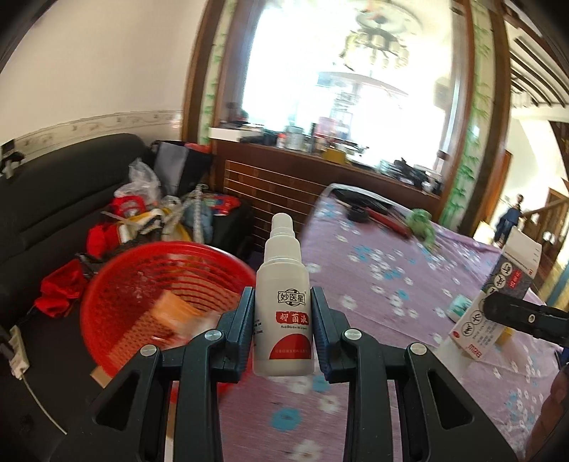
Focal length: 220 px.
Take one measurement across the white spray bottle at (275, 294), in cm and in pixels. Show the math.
Actual size ≈ 2.7 cm
Opposite edges: (255, 296), (309, 293)
Apparent size = √((309 − 255)² + (296 − 293)²) = 54 px
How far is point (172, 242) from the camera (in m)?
0.269
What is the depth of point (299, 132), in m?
0.972
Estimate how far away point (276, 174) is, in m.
1.009
